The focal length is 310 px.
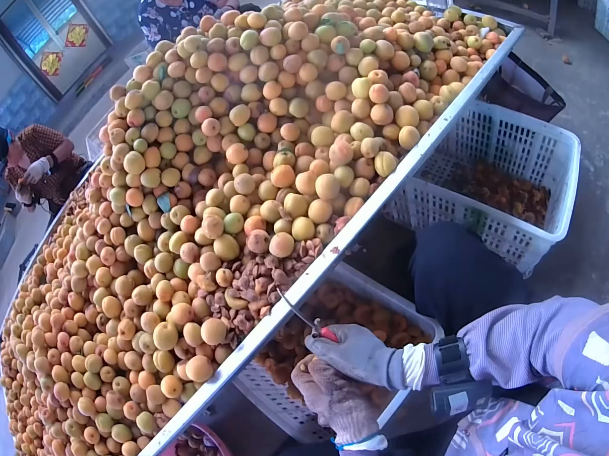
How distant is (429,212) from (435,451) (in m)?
0.60

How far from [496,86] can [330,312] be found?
0.84 m

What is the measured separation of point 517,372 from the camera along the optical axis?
24.8cm

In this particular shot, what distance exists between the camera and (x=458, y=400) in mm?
263

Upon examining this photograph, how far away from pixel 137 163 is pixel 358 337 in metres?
0.54

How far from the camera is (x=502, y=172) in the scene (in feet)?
2.81

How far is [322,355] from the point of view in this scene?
0.36m

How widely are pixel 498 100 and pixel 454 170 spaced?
0.31 m

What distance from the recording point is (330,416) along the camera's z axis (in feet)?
1.09

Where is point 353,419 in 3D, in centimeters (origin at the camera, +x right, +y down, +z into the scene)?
(5.4, 23.3, 32.1)

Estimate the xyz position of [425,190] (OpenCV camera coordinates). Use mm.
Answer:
(296, -92, 720)

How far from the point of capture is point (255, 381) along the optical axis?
68.5cm

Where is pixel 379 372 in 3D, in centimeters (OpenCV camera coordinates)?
(8.4, 16.8, 32.2)

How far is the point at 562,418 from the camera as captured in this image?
0.16 metres

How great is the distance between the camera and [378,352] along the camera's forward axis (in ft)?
1.15

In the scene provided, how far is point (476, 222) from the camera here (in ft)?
2.21
